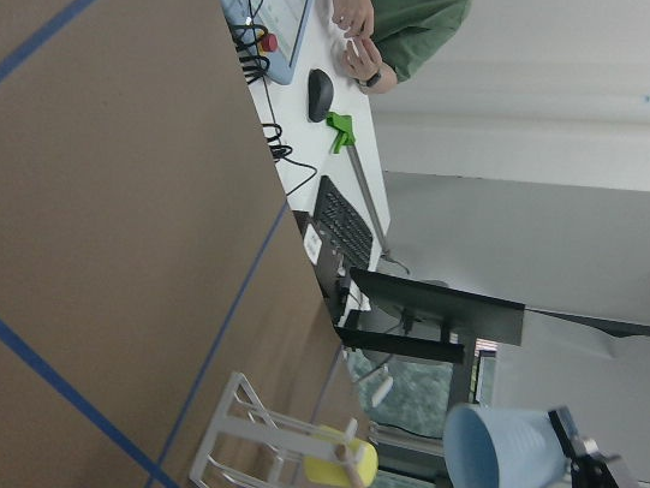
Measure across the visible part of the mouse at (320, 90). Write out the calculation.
True size ≈ 10.2 cm
Opposite edges: (320, 70), (320, 120)
Apparent size = 120 - 70 = 50 px
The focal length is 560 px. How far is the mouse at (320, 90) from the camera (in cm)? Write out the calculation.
Depth = focal length * true size / apparent size = 560 * 10.2 / 50 = 114.2 cm
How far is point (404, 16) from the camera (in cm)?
144.0
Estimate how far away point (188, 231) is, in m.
0.604
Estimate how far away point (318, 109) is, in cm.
114.3
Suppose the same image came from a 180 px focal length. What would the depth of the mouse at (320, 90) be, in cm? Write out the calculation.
Depth = focal length * true size / apparent size = 180 * 10.2 / 50 = 36.7 cm
